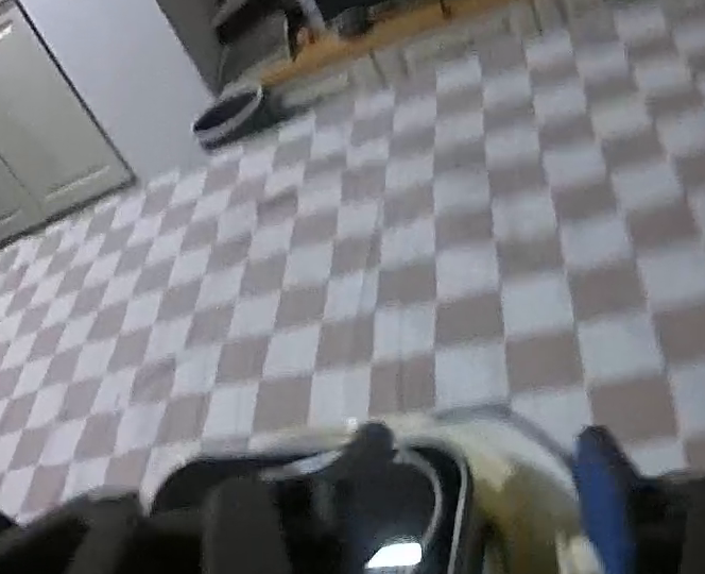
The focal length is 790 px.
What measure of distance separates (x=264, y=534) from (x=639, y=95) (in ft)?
1.565

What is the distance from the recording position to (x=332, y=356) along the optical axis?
45.0 centimetres

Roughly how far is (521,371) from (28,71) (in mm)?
2413

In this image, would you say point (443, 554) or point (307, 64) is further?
point (307, 64)

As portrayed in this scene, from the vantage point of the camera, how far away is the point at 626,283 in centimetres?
38.0

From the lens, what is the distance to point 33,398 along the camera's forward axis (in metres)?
0.583

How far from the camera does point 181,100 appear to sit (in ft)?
7.702

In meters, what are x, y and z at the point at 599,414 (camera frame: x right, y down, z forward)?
(0.107, 0.057, 0.332)

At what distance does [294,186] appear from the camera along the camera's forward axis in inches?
24.16

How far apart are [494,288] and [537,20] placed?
1812 mm

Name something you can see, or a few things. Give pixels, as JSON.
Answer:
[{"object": "cream plate", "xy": [542, 560]}, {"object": "steel dish", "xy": [429, 528]}]

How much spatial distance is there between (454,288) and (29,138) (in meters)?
2.476

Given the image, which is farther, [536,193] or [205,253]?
[205,253]

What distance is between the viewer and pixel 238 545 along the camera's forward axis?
0.268ft

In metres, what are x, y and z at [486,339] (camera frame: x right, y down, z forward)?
(0.068, 0.027, 0.400)

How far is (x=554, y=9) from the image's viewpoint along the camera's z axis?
1.999 metres

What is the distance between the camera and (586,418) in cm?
33.4

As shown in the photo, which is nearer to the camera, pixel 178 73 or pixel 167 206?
pixel 167 206
